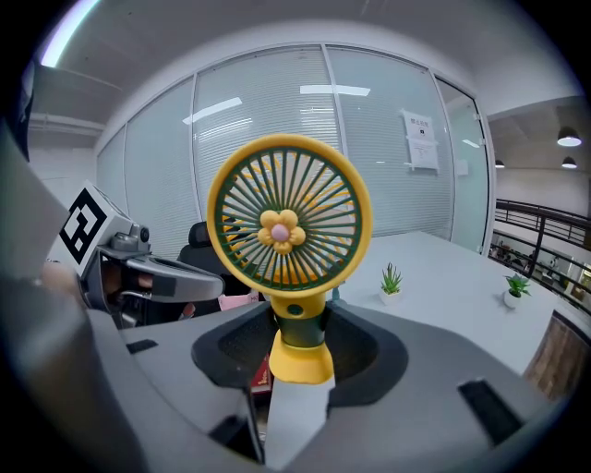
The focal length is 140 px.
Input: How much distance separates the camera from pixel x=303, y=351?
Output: Roughly 3.9 in from the viewpoint.
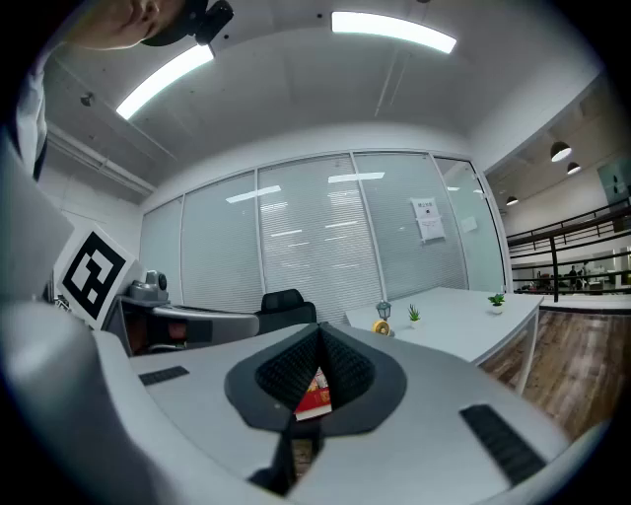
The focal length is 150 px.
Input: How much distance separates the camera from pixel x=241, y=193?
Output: Roughly 58.4 in from the viewpoint.
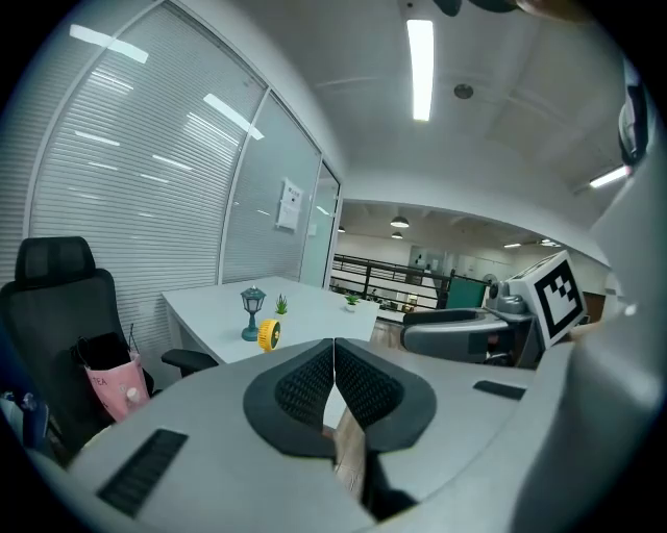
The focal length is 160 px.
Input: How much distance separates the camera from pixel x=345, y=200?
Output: Roughly 116.0 in from the viewpoint.
